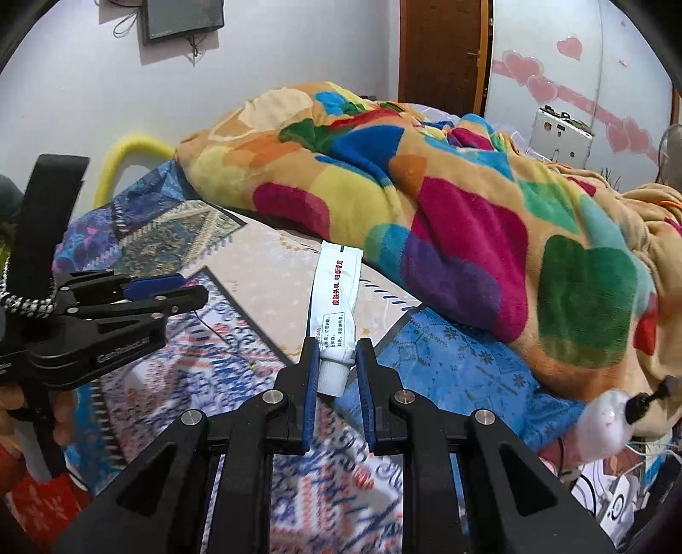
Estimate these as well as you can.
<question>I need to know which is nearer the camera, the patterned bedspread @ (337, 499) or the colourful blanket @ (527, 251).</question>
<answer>The patterned bedspread is closer.</answer>
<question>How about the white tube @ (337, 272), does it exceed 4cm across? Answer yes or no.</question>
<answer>No.</answer>
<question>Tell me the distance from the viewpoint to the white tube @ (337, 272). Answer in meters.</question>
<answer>The camera is 0.162m from the white tube @ (337, 272).</answer>
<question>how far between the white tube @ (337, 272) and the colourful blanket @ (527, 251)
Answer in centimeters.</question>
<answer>I get 20.5cm.</answer>
